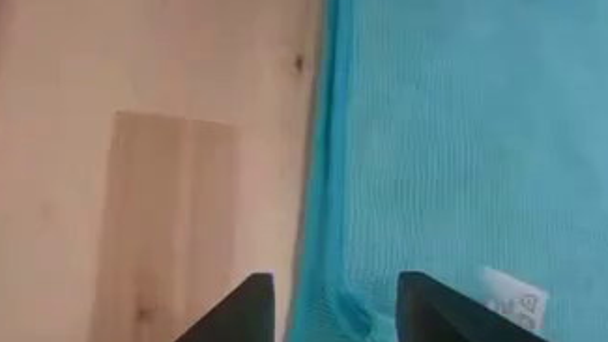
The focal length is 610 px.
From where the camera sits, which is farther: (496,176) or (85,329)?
(496,176)

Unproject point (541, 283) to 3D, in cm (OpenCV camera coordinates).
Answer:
(7.9, 3.8, 20.5)

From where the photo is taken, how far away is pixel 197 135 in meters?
0.183

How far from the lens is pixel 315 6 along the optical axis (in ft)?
0.689

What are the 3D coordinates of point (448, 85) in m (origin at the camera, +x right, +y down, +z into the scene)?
(0.050, -0.030, 0.217)

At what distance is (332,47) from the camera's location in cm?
20.7

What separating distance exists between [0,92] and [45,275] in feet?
0.177

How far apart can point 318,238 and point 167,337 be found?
0.054 meters

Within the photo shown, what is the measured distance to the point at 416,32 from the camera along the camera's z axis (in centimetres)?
21.9

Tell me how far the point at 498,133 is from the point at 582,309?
6.6cm

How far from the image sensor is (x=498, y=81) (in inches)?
8.84

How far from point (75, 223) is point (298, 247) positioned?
2.53 inches

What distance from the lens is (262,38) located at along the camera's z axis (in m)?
0.200

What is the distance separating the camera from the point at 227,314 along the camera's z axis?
8.4 centimetres

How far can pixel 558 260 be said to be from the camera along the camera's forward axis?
8.24 inches

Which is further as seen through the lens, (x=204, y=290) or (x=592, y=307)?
(x=592, y=307)

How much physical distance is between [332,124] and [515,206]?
0.230 feet

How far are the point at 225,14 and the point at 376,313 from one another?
0.106 metres

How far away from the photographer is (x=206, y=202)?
0.178 m

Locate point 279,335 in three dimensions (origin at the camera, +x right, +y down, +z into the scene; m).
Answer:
(-0.007, 0.047, 0.173)
